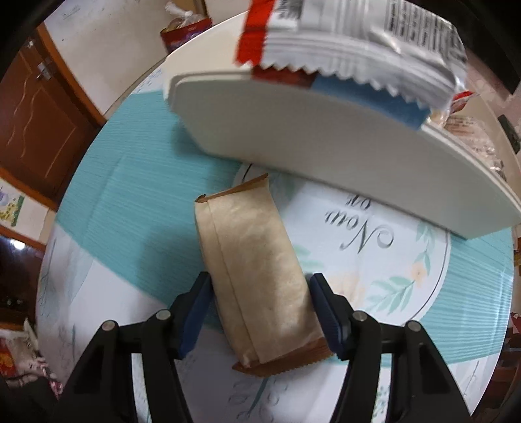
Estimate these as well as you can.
Question: How wide does the brown paper snack packet measure in cm? Answer in a sentence.
Answer: The breadth of the brown paper snack packet is about 5.2 centimetres.

Question: Tell me how far into the scene the white tray sits, measured from the camera. Give it in cm. Answer in a sentence.
Answer: The camera is separated from the white tray by 9.0 centimetres.

